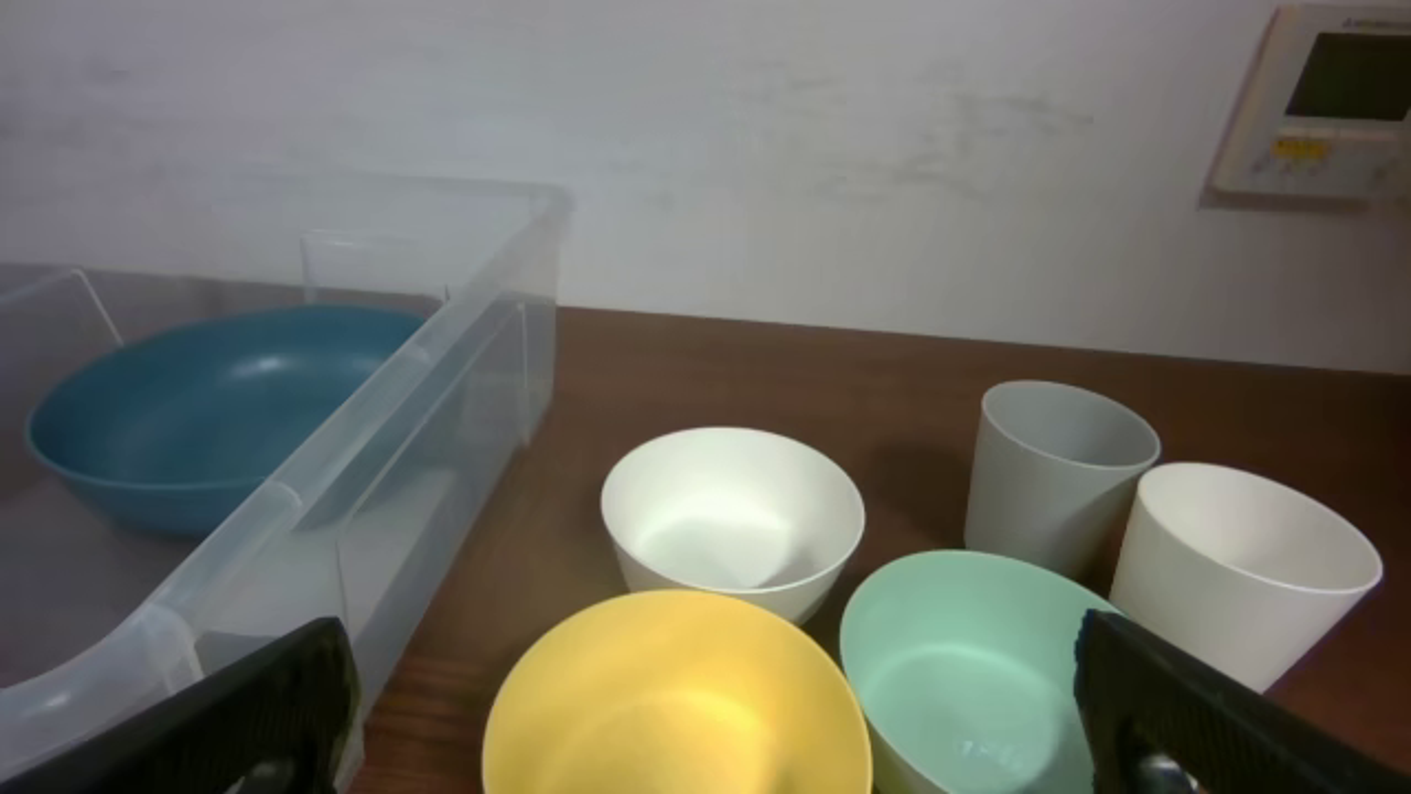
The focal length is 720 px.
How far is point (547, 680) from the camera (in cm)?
24.8
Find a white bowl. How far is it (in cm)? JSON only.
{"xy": [733, 508], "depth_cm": 38.0}
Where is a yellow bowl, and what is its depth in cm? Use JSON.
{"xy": [673, 695], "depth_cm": 27.9}
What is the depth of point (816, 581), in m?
0.282
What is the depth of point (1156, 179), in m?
0.534
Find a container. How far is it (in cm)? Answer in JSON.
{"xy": [369, 492], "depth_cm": 22.6}
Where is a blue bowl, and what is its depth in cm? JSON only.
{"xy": [164, 431], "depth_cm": 39.6}
